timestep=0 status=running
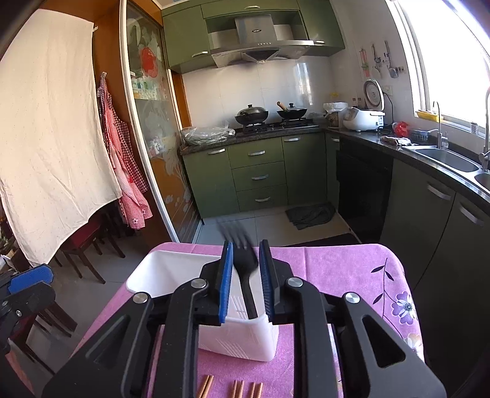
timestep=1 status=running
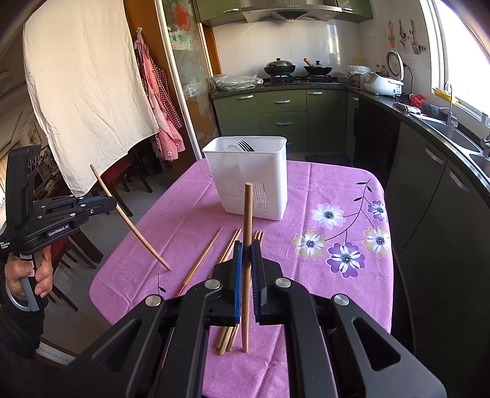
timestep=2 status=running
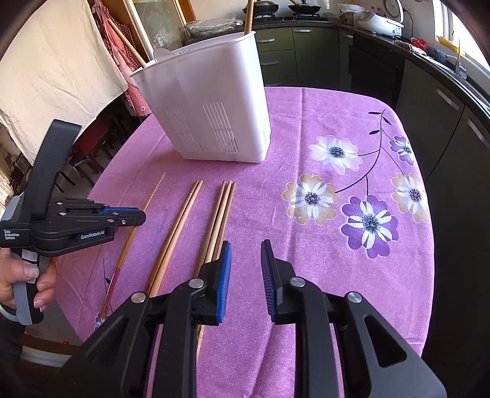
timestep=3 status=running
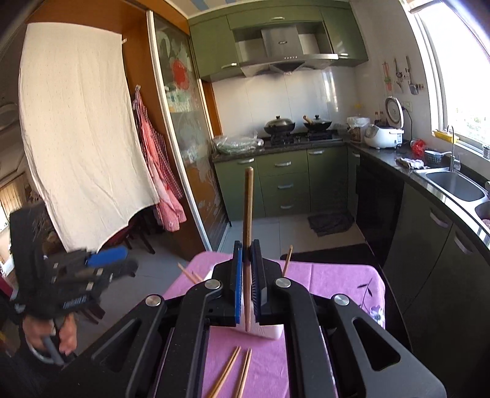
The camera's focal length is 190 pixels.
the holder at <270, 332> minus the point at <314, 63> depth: -1.085 m
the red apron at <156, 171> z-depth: 1.159 m
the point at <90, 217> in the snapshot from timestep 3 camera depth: 0.776 m
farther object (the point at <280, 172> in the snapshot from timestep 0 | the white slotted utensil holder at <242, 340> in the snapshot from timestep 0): The point at <280, 172> in the snapshot from timestep 0
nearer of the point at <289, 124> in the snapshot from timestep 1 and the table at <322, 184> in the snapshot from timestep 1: The table at <322, 184> in the snapshot from timestep 1
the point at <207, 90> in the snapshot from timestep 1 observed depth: 1.542 m
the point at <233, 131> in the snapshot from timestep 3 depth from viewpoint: 2.116 m
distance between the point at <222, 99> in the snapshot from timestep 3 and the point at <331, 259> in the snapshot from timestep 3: 2.008 m
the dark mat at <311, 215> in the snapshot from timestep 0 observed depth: 1.713 m
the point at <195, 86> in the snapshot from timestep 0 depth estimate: 1.764 m
